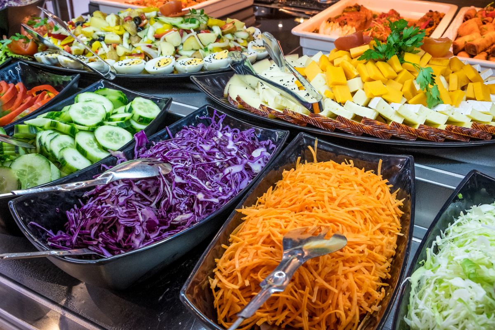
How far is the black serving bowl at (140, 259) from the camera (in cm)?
51.0
